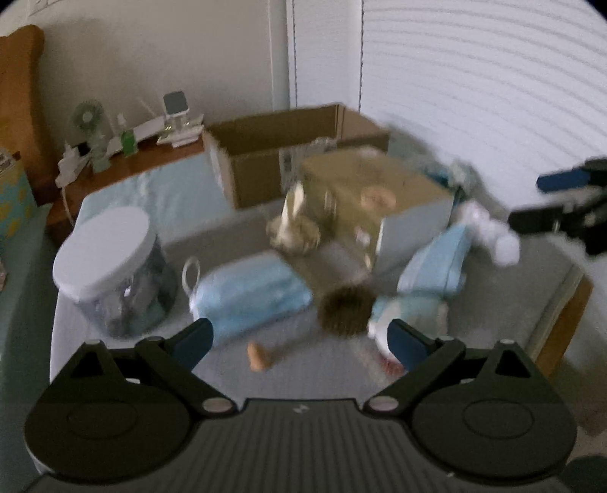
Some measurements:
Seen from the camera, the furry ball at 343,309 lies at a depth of 0.205 m.
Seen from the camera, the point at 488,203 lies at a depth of 0.323 m.
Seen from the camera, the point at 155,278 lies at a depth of 0.202 m.
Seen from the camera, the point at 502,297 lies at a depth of 0.211 m.
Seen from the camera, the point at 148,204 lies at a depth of 0.348 m.
